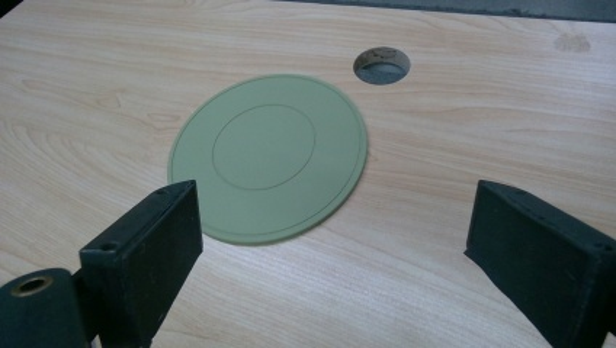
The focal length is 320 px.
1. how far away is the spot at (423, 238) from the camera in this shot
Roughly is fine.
8 inches
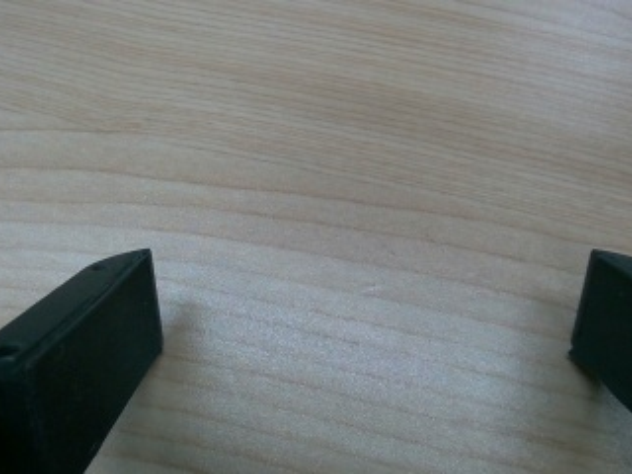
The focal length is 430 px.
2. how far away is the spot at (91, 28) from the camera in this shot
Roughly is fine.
6 inches
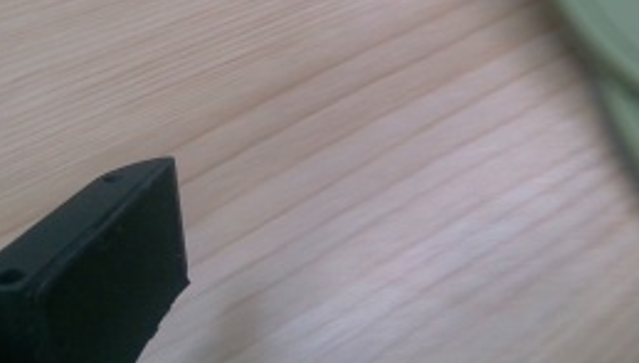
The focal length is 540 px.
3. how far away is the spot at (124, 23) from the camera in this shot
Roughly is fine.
6 inches
